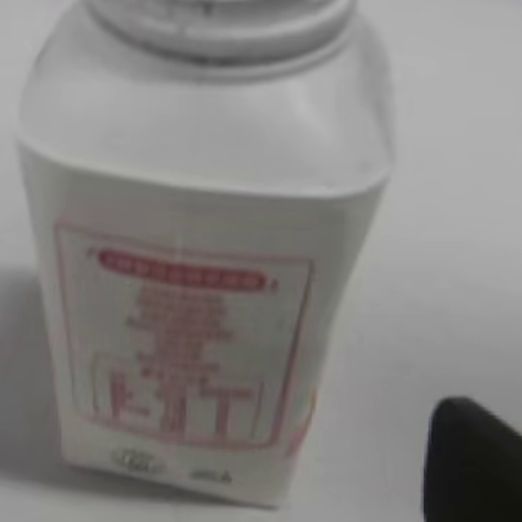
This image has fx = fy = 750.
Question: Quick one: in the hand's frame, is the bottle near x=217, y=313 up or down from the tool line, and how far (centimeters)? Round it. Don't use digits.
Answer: Two centimetres up.

